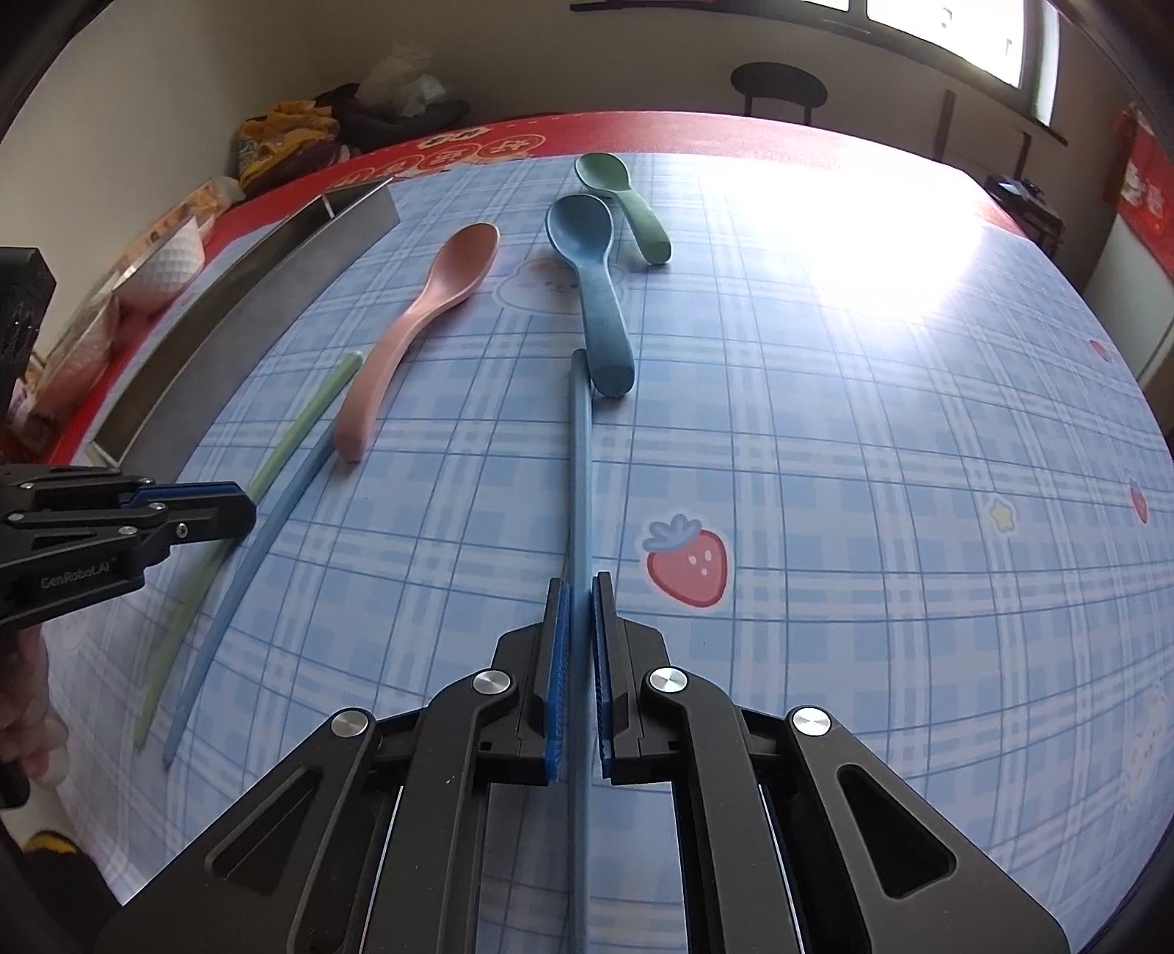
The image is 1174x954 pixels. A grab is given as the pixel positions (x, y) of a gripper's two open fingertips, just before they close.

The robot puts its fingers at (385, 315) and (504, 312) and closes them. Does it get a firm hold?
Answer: Yes

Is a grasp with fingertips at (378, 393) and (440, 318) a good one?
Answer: No

